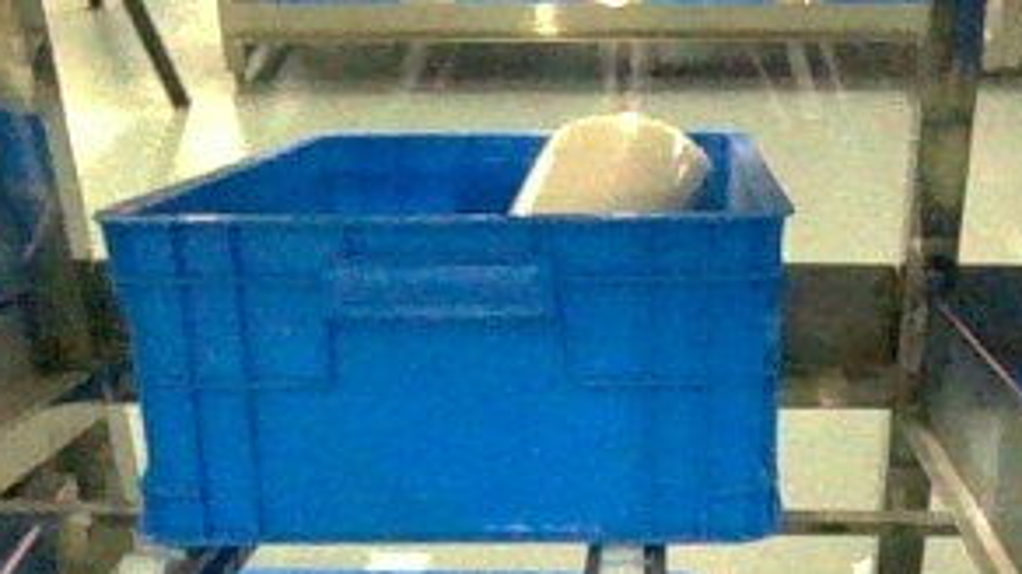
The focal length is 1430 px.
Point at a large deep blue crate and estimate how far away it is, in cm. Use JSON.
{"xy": [383, 355], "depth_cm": 65.5}
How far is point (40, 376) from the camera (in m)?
1.04
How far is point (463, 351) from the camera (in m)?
0.66
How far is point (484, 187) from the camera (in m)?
1.02
